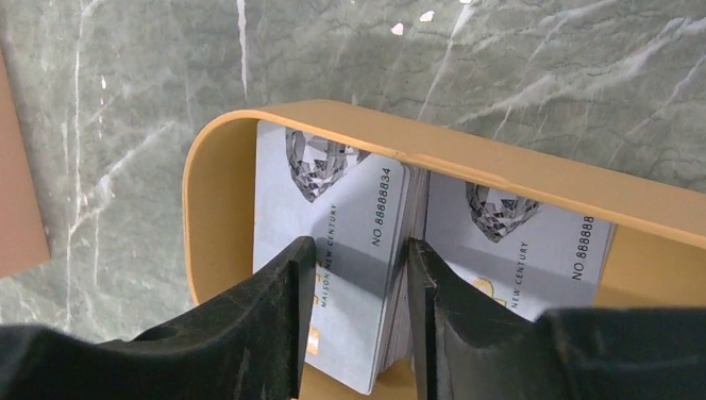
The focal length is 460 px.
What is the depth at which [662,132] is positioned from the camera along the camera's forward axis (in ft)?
0.381

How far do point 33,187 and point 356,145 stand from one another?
0.970 ft

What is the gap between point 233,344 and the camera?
2.77 inches

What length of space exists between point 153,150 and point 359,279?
5.80 inches

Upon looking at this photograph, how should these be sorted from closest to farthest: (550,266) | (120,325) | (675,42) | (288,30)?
(675,42), (550,266), (288,30), (120,325)

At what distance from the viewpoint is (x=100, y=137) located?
0.262 metres

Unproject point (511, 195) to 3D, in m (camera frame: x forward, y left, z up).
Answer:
(0.136, -0.048, 0.001)

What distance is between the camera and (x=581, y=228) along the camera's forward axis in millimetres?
128

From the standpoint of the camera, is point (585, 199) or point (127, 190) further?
point (127, 190)

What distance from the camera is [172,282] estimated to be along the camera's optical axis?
0.265 m

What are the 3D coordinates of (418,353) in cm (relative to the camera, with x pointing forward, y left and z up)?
(12.3, -1.8, -4.1)

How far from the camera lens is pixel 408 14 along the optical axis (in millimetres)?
145

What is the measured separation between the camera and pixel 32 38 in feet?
0.886

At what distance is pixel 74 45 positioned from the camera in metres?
0.249

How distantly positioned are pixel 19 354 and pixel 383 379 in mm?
152

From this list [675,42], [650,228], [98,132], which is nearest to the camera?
[650,228]

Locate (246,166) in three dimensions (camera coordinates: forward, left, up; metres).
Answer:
(0.167, 0.038, 0.012)

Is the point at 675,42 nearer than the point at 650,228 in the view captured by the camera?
No

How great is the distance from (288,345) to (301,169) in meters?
0.057

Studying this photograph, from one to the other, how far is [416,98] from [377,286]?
0.063 m

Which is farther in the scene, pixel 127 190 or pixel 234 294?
pixel 127 190

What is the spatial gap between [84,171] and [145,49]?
4.05 inches

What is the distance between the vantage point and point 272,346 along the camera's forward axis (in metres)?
0.093
